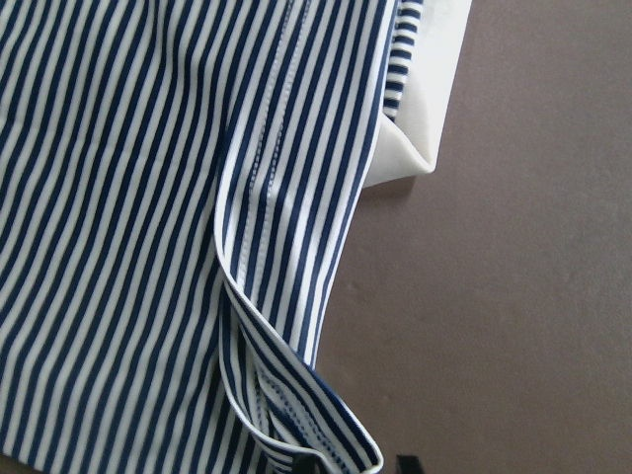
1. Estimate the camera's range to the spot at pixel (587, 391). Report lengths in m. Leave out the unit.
0.19
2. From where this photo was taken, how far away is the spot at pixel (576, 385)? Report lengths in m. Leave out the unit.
0.19
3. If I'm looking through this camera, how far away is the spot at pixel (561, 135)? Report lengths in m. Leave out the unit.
0.20
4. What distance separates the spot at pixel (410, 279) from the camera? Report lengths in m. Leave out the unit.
0.19
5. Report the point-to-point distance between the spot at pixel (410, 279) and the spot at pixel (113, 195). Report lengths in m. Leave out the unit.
0.12
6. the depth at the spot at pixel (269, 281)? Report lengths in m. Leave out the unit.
0.17
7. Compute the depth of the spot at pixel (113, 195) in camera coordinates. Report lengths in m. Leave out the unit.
0.17
